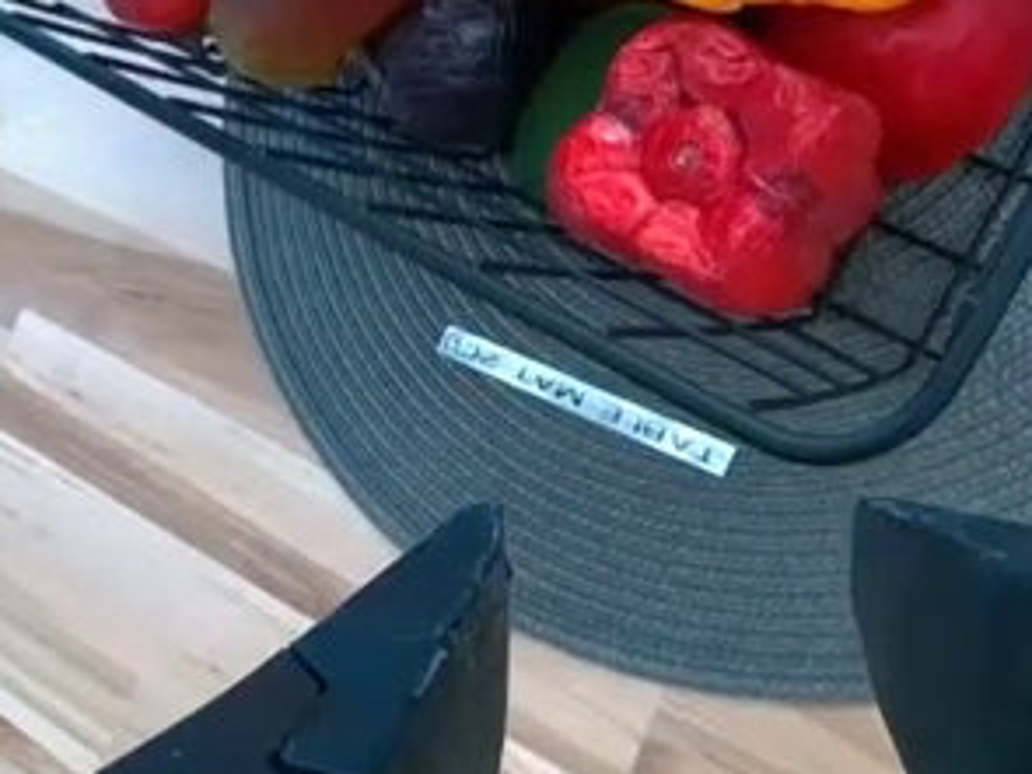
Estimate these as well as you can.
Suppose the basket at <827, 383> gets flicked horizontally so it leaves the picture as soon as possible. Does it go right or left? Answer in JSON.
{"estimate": "right"}
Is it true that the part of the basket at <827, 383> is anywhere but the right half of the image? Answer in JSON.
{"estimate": "no"}
